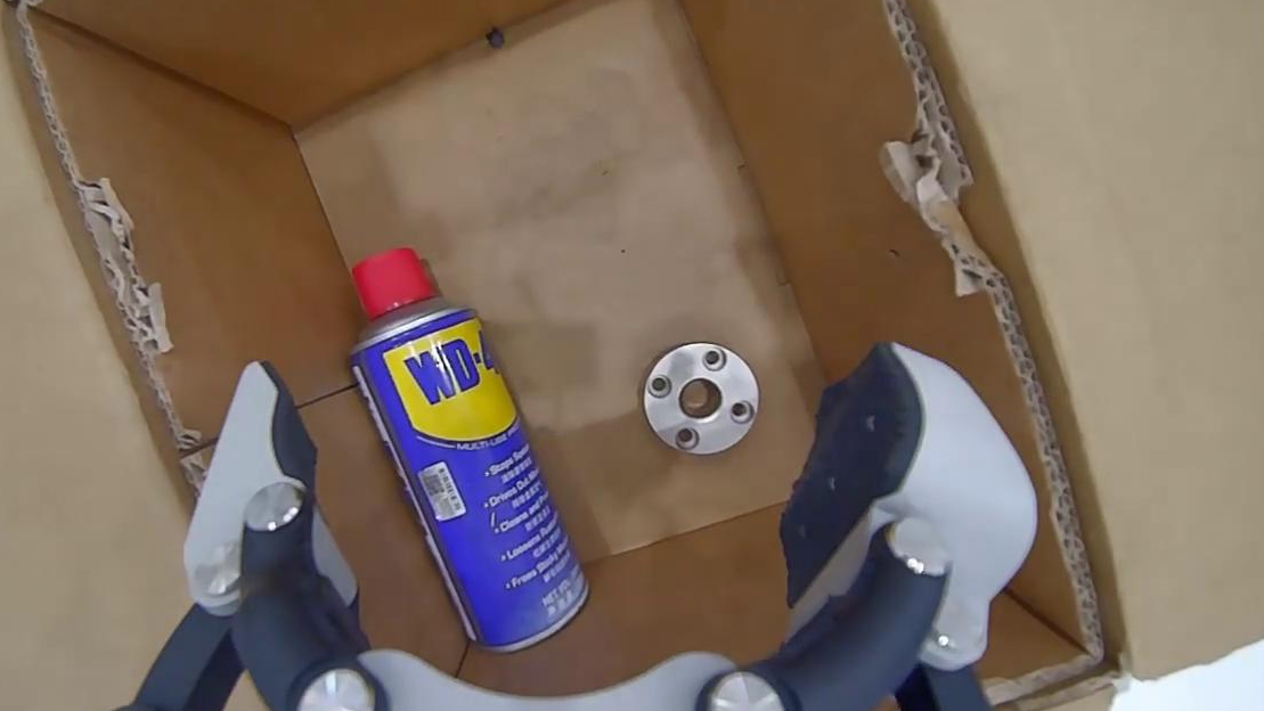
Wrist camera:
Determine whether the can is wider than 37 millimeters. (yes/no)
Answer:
yes
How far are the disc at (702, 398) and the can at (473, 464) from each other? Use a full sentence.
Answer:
A straight line from the disc to the can would be 121 millimeters long.
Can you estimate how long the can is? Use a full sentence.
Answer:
Tip to tip, the can measures about 198 millimeters.
